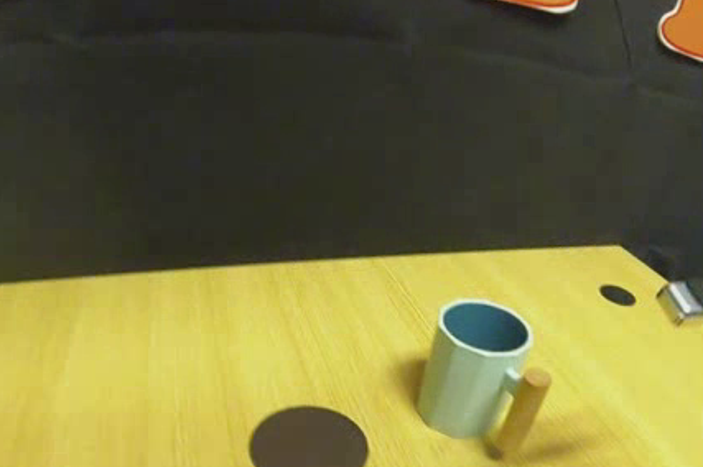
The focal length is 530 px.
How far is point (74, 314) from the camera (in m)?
0.529
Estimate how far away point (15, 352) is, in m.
0.469
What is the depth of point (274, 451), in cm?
39.3
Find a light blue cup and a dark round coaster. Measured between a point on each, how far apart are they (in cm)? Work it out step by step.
Light blue cup: pixel (478, 374), depth ≈ 37.3 cm
Dark round coaster: pixel (310, 448), depth ≈ 39.8 cm
Gap across the image ≈ 14.2 cm
Depth gap = 39.8 - 37.3 = 2.5 cm
Straight-line distance = sqrt(gap across the image^2 + depth gap^2) = sqrt(14.2^2 + 2.5^2) = 14.4 cm
